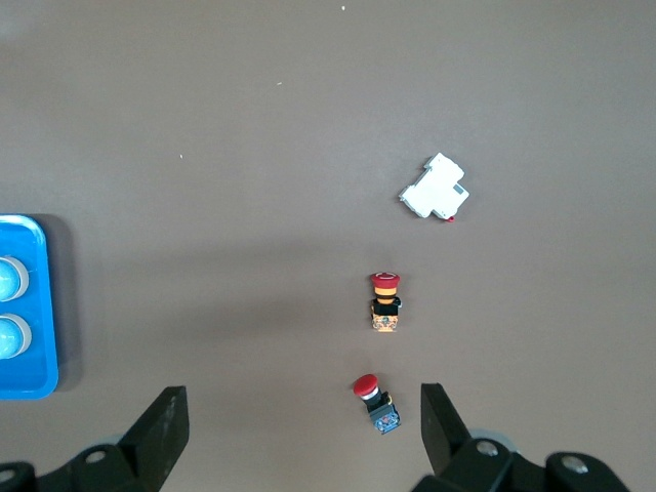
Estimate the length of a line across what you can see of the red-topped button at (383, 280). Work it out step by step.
Real size ≈ 3.7 cm
Edge pixels: (371, 280), (399, 280)
Apparent size = 399 − 371 = 28 px
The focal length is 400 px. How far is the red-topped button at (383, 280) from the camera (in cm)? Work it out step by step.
Depth = focal length × real size / apparent size = 400 × 3.7 / 28 = 52.9 cm
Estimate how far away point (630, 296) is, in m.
0.56
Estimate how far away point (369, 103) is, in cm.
53.2
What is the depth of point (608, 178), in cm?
53.7
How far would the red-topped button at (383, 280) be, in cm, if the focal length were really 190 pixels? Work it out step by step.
Depth = focal length × real size / apparent size = 190 × 3.7 / 28 = 25.1 cm
